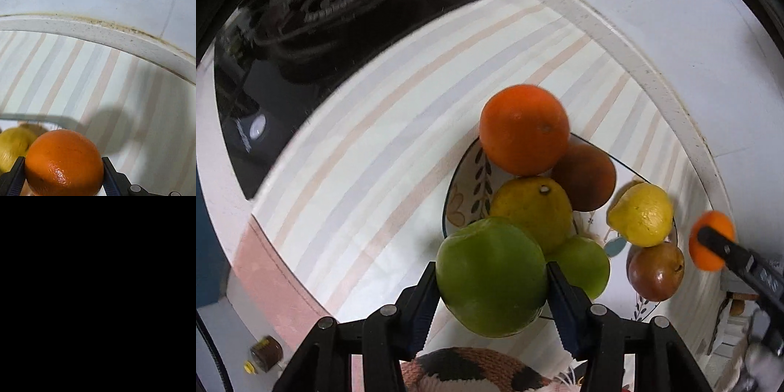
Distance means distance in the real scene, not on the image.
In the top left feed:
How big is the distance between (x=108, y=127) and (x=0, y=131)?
6.53 inches

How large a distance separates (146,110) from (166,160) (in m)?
0.08

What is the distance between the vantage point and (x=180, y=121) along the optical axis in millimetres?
204

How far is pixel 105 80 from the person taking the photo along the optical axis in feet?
0.74

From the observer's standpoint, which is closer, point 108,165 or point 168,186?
point 108,165

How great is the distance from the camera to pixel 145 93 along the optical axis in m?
0.22

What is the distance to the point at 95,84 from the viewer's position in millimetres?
223

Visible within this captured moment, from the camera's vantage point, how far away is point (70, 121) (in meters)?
0.20

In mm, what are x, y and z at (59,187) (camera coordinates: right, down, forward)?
(-21, 54, 75)

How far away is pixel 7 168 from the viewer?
0.416 ft

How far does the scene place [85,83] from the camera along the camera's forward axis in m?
0.22

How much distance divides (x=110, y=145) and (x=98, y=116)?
0.147ft

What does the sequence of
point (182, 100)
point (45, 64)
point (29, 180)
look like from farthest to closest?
point (45, 64)
point (182, 100)
point (29, 180)

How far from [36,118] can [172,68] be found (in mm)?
239

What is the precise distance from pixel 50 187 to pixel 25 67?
8.76 inches

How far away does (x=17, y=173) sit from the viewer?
0.07 m

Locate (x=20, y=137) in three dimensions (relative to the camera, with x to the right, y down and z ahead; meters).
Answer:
(-0.083, 0.042, 0.138)

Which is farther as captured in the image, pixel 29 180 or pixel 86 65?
pixel 86 65

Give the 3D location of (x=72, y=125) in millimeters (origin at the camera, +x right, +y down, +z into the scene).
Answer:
(-36, 39, 202)

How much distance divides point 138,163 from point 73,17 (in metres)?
0.24

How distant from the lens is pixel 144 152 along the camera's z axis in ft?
0.62

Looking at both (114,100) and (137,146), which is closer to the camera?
(137,146)

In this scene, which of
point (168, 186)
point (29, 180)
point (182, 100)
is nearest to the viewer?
point (29, 180)
